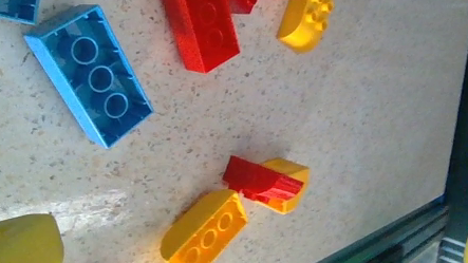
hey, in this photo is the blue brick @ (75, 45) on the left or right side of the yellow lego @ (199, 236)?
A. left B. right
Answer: A. left
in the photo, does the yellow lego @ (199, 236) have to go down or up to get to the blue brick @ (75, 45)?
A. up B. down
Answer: A. up
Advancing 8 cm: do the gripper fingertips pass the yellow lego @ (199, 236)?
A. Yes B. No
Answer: B. No
